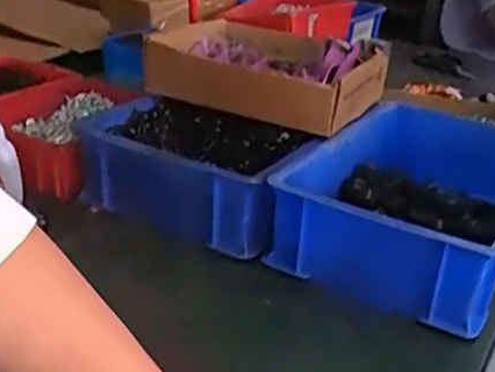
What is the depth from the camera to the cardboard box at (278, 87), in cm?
74.0
